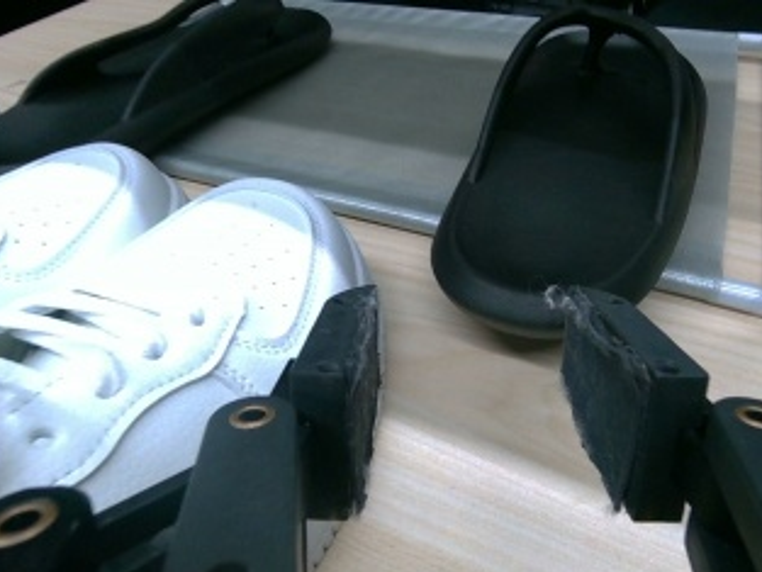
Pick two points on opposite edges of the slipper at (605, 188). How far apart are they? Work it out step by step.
Actual size ≈ 9.2 cm
Edges: (480, 137), (682, 220)
Size in the image = √((682 - 480)² + (220 - 137)²) = 218 px
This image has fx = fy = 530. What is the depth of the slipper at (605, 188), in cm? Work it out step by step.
Depth = focal length × actual size / size in the image = 530 × 9.2 / 218 = 22.4 cm
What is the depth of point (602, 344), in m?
0.09
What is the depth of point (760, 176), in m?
0.28
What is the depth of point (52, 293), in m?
0.14
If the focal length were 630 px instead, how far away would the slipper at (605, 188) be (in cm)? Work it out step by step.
Depth = focal length × actual size / size in the image = 630 × 9.2 / 218 = 26.6 cm
